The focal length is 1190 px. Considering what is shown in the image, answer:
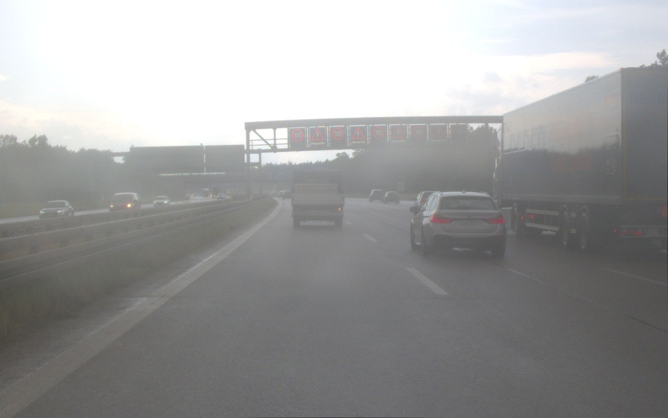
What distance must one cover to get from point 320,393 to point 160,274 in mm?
12354

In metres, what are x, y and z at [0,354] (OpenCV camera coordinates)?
(-3.00, 1.34, 10.80)

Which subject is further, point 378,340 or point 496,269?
point 496,269

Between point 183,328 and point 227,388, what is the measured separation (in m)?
4.09

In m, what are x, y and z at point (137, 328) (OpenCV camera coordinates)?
(-2.17, 1.37, 13.31)

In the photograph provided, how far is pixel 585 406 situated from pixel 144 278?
12.0m

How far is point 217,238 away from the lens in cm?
3459

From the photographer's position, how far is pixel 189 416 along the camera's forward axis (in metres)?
8.21

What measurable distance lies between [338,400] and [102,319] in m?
5.92

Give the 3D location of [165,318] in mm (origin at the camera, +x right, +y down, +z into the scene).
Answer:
(-1984, 1350, 14226)

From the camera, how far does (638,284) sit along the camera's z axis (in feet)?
77.9

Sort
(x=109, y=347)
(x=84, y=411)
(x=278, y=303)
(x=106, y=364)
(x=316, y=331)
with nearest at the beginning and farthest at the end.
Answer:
(x=84, y=411) → (x=106, y=364) → (x=109, y=347) → (x=316, y=331) → (x=278, y=303)

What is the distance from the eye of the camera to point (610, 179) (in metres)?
23.6

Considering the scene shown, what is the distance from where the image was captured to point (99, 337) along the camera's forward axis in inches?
499

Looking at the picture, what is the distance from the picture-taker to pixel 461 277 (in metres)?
24.6

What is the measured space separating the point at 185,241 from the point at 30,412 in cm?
2103

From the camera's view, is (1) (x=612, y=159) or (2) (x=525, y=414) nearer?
(2) (x=525, y=414)

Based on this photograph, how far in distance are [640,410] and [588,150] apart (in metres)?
15.9

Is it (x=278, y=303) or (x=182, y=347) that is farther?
(x=278, y=303)

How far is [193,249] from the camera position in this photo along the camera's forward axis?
90.4 feet

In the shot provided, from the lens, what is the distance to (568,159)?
78.0 feet

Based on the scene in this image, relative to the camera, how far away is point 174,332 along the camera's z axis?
12.9 metres

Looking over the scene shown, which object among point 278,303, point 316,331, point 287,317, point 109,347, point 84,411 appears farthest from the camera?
point 278,303
